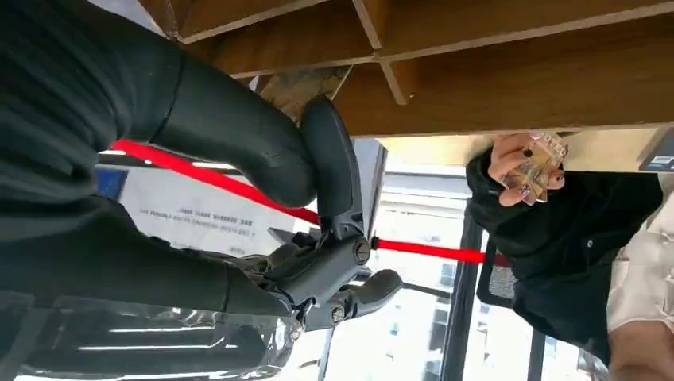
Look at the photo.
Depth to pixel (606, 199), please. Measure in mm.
roughly 643 millimetres
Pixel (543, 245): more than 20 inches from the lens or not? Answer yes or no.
yes
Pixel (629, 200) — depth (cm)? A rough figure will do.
roughly 65 centimetres
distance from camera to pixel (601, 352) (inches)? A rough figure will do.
roughly 27 inches
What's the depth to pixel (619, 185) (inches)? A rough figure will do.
roughly 26 inches
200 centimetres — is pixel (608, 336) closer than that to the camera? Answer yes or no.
yes
